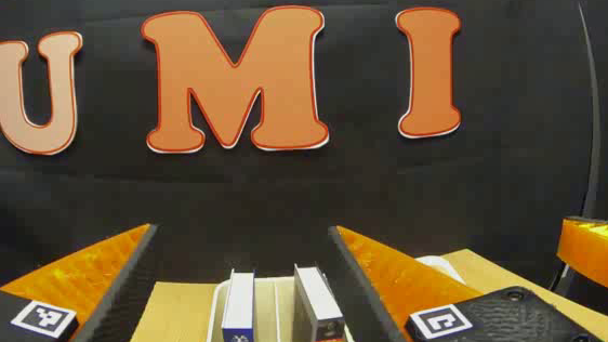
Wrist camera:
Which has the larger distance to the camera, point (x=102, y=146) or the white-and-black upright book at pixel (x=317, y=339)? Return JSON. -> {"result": "point (x=102, y=146)"}
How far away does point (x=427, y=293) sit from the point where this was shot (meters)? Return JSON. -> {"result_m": 0.105}
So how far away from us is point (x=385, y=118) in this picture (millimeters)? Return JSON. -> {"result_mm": 731}
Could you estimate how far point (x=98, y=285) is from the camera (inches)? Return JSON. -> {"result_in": 3.6}
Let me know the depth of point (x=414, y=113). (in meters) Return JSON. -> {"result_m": 0.730}
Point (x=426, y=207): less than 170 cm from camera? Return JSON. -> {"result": true}
